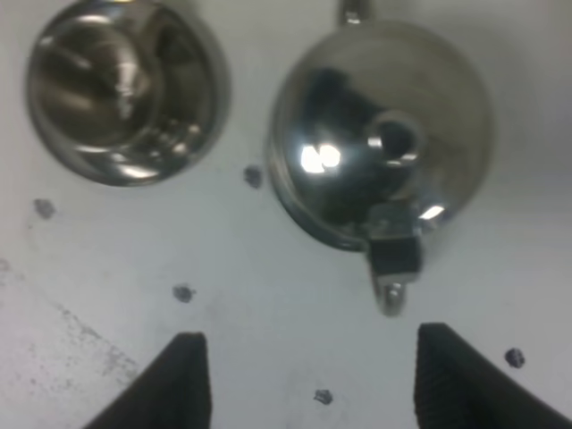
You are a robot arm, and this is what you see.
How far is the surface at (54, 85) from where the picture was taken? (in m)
Approximately 0.267m
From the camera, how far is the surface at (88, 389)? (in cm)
Approximately 29.5cm
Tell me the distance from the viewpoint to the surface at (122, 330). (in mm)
Approximately 294mm
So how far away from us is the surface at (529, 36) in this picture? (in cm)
Approximately 29.0cm
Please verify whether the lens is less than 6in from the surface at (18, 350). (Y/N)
N
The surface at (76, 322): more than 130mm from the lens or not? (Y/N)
Y
